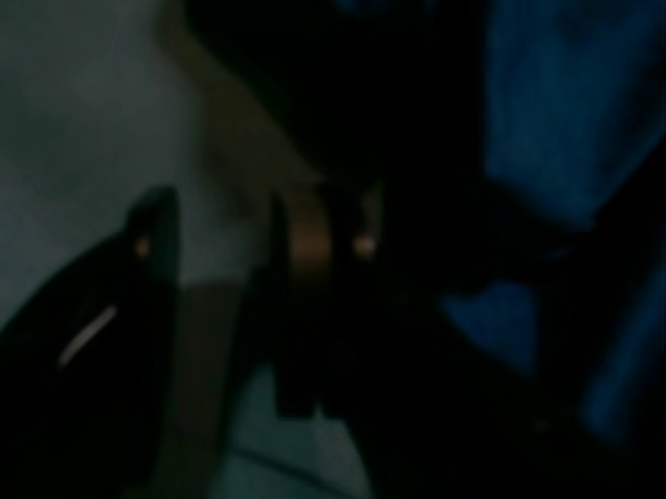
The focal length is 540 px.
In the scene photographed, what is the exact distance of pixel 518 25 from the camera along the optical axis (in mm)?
125

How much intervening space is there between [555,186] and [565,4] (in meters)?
0.044

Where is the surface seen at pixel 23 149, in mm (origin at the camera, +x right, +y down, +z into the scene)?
(-76, -25, 122)

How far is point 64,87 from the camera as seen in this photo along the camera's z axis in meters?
0.127

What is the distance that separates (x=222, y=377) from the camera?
121mm

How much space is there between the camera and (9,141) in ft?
0.399

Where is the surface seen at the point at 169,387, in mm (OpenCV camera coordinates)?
(-38, 32, 117)

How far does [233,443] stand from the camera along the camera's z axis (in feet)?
0.391

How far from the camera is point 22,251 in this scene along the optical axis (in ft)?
0.385

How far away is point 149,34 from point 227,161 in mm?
39

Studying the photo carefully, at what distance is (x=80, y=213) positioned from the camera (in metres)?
0.122

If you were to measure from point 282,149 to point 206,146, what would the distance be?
0.062 ft

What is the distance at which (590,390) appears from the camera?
131mm

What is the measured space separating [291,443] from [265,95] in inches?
3.34

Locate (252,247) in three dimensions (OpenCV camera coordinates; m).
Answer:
(-0.020, 0.000, 0.128)

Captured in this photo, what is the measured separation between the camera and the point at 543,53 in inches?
5.11

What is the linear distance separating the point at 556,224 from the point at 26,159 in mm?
123

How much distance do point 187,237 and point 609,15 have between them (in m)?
0.113
